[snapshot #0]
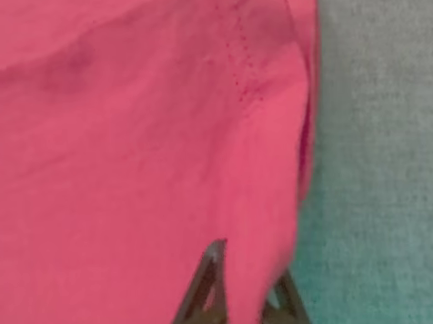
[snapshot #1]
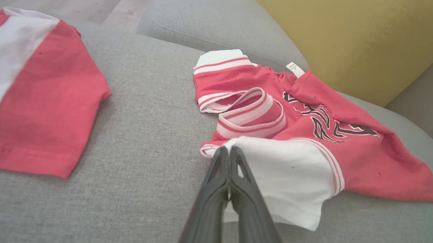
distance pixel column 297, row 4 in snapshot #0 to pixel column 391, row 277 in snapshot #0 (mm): 88
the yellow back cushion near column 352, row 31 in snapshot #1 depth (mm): 584
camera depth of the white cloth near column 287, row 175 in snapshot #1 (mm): 137
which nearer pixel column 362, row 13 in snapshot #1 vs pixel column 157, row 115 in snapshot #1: pixel column 157, row 115 in snapshot #1
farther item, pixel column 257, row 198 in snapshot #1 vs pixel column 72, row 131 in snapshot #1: pixel column 72, row 131 in snapshot #1
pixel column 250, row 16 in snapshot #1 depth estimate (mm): 732
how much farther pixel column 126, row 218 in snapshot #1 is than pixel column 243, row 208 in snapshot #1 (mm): 69
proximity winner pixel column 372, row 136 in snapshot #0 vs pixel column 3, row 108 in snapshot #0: pixel column 372, row 136 in snapshot #0
